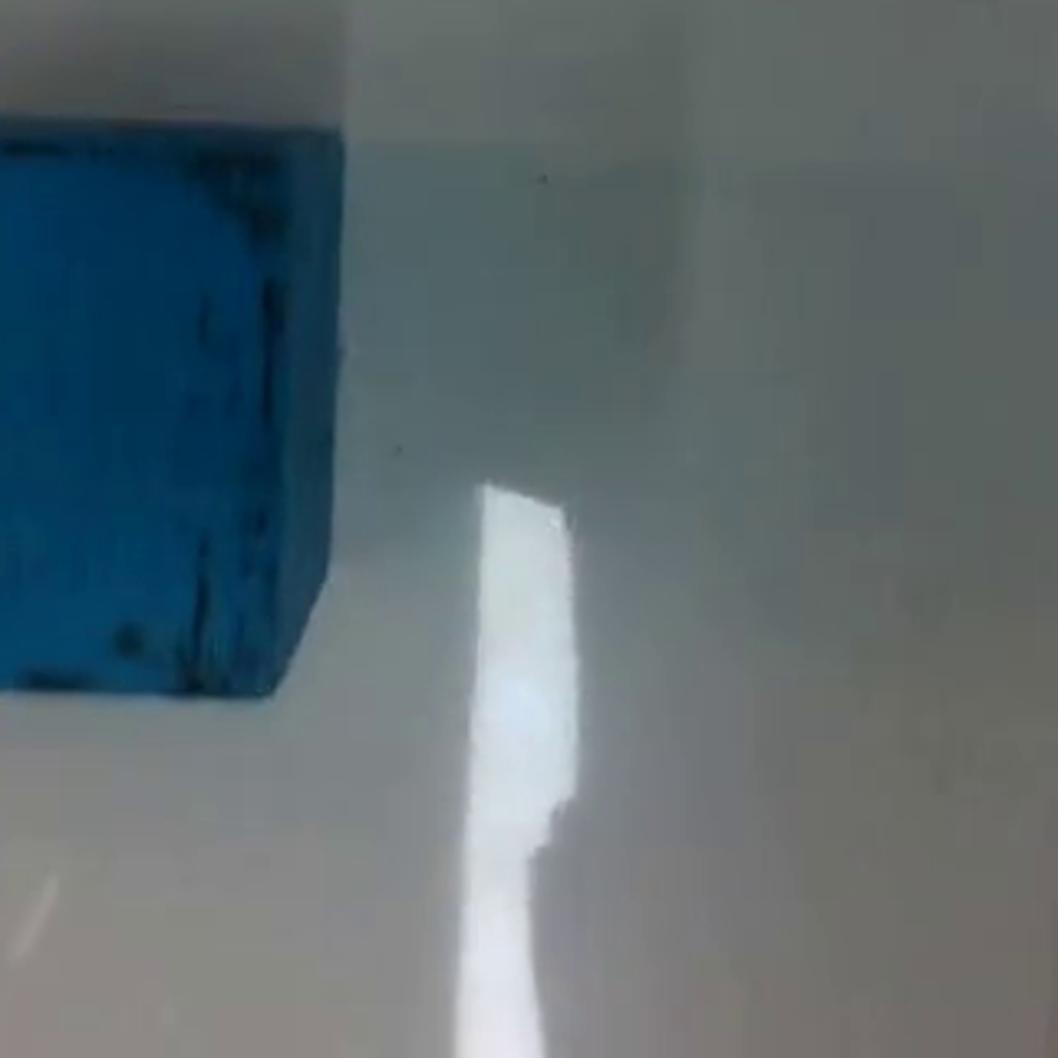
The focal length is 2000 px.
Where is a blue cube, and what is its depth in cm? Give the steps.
Pixel: (37, 347)
Edge pixels: (23, 686), (40, 123)
Apparent size = √((40 - 23)² + (686 - 123)²) = 563 px
Physical size ≈ 4.9 cm
Distance from the camera = focal length × physical size / apparent size = 2000 × 4.9 / 563 = 17.4 cm
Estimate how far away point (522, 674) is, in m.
0.225
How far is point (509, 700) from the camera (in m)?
0.225
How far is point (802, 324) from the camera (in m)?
0.221
